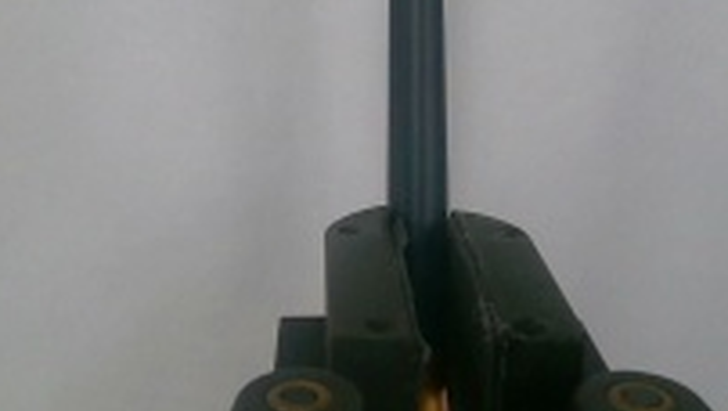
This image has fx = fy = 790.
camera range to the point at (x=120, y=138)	13.4 cm
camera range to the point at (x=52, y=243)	12.9 cm
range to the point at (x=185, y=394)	12.5 cm
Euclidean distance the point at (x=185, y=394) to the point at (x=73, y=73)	5.8 cm
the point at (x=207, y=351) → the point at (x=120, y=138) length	3.9 cm
